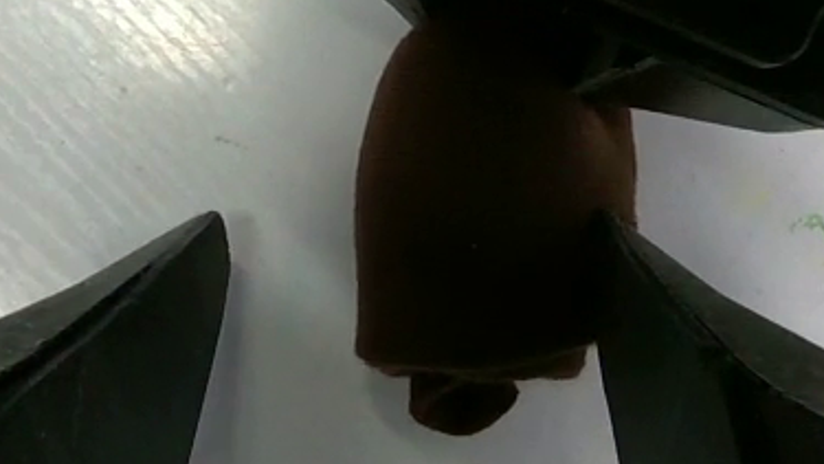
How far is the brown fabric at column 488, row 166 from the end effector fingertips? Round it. 0.02 m.
